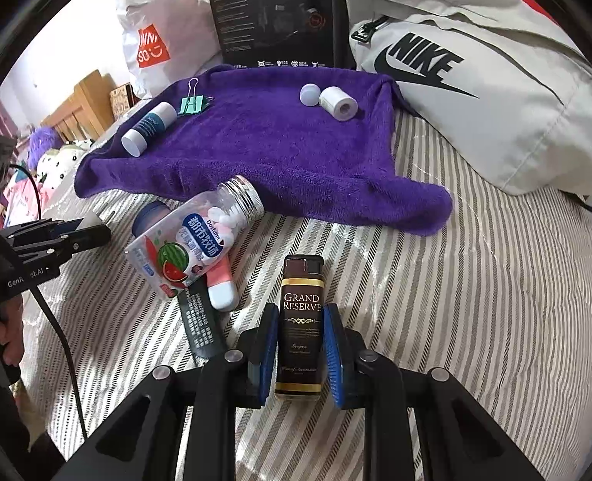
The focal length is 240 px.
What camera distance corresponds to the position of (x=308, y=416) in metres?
0.097

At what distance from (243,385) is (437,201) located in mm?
135

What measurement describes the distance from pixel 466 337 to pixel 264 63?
0.456 meters

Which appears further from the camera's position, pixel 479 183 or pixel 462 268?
pixel 479 183

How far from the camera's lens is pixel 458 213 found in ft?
0.504

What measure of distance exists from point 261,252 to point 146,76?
0.455 m

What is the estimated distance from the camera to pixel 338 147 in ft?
0.639

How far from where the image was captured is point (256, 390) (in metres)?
0.065

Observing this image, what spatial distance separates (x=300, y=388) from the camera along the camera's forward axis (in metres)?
0.096

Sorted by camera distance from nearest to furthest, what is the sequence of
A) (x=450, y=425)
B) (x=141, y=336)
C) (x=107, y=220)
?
(x=450, y=425)
(x=141, y=336)
(x=107, y=220)

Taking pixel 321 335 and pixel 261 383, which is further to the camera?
pixel 321 335

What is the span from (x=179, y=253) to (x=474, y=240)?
196mm

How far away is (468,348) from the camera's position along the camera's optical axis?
0.103 meters

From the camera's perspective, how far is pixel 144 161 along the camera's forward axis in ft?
0.554

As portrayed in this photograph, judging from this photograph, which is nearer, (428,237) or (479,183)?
(428,237)

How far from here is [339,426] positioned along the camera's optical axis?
0.092 meters

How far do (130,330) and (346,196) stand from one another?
6.57 inches

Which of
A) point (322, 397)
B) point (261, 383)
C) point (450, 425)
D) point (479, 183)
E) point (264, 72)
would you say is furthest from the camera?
point (264, 72)

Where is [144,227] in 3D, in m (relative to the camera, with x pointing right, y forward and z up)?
(-0.111, 0.150, 0.010)

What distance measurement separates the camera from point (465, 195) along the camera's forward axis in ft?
0.535

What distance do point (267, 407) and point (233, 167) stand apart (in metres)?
0.143

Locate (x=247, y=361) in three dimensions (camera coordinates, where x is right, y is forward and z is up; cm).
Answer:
(-1.7, 7.6, -4.3)

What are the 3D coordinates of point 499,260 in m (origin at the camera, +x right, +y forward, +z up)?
(0.153, 0.129, -0.013)
